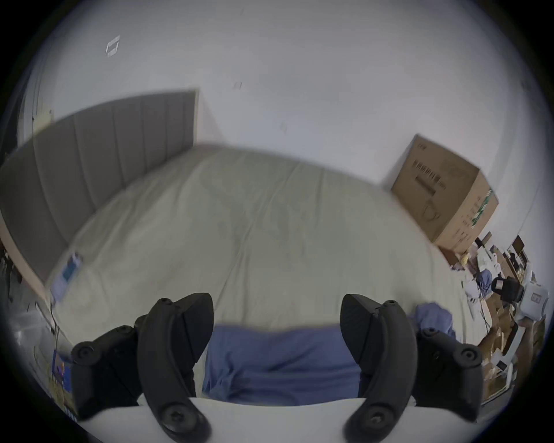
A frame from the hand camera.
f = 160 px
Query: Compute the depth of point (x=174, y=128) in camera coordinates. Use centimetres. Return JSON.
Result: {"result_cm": 66}
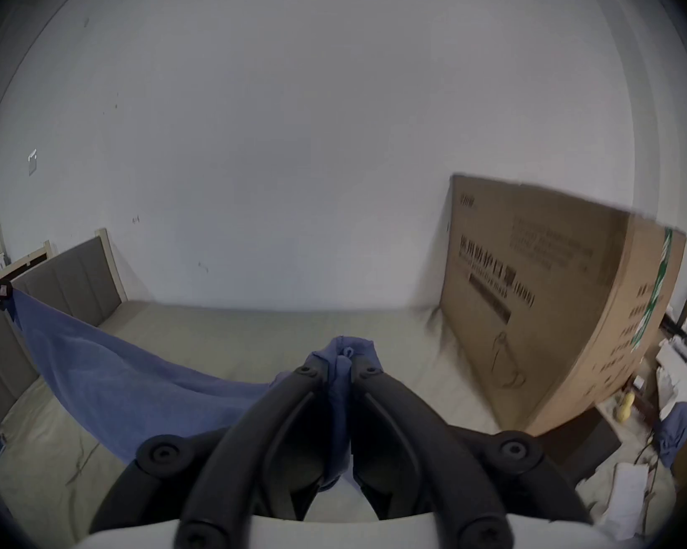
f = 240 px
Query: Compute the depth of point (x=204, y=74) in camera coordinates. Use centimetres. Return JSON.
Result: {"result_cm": 52}
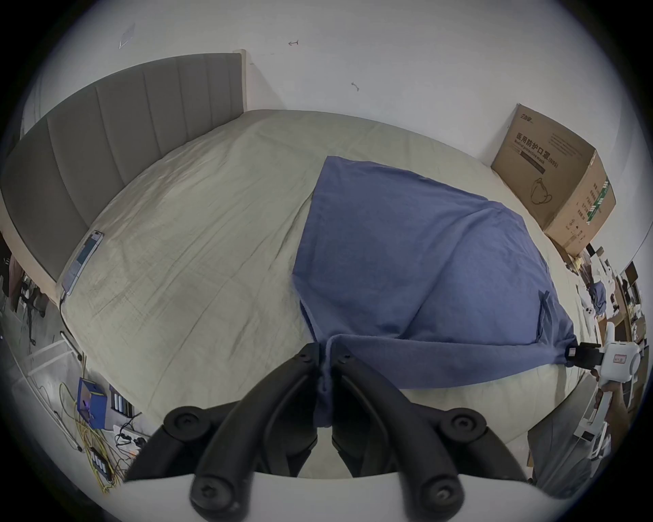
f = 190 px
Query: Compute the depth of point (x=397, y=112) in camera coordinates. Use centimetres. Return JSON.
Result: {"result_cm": 76}
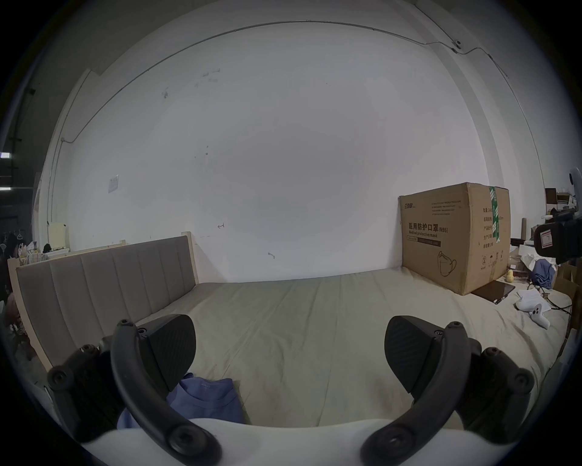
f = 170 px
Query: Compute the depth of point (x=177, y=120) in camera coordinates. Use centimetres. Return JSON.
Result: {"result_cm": 106}
